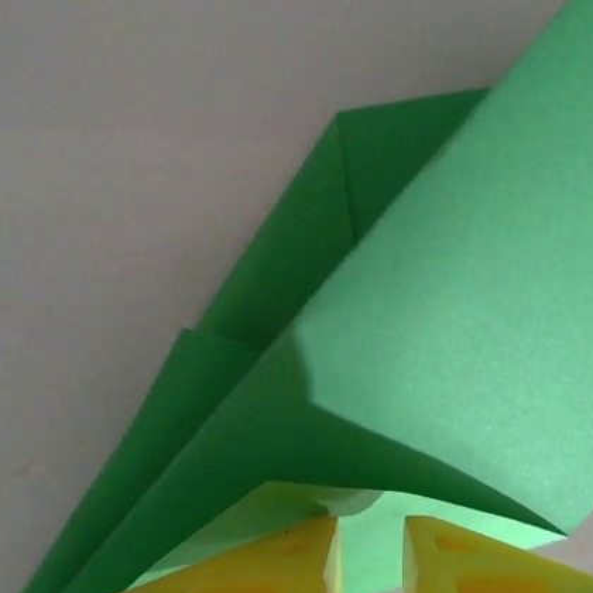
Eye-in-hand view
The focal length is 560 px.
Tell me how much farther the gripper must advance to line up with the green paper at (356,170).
4.7 cm.
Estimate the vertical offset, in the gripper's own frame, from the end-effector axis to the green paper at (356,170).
5.4 cm up.
